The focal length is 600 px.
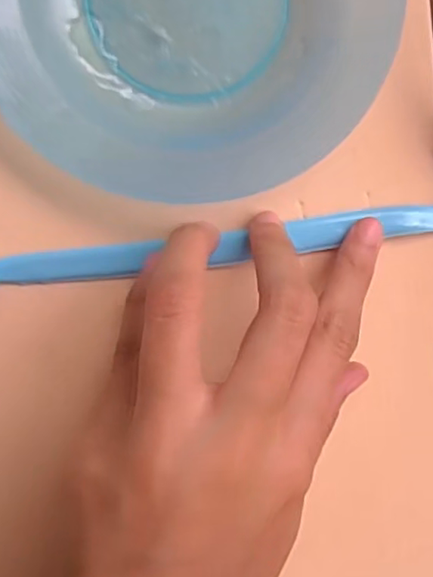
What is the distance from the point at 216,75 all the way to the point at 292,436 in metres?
0.117

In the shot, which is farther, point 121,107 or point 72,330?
point 72,330

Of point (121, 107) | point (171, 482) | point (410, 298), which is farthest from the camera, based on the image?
point (410, 298)

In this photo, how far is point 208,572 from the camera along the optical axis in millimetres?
164

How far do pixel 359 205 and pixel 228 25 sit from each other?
0.247ft

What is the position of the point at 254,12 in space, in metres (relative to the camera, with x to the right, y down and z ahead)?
(0.012, -0.091, 0.193)

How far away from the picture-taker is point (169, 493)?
0.159 metres

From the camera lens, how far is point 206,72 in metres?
0.197

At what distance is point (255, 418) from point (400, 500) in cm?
8.9

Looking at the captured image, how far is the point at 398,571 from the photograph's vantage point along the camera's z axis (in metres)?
0.219

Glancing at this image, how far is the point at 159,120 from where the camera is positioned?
0.631 feet

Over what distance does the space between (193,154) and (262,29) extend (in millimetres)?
50

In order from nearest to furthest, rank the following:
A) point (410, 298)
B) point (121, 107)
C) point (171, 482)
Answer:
point (171, 482)
point (121, 107)
point (410, 298)

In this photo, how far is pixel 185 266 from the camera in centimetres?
17.0

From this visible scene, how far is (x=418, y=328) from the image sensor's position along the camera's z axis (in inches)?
8.40

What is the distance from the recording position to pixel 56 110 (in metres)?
0.183

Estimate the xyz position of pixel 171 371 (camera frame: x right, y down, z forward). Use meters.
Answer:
(-0.011, 0.021, 0.160)

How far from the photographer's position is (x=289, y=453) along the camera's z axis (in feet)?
0.554

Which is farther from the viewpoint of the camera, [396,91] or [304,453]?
[396,91]

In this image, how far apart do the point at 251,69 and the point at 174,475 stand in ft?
0.421

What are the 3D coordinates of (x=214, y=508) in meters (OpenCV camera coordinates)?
(0.000, 0.057, 0.161)

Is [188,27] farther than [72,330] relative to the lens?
No
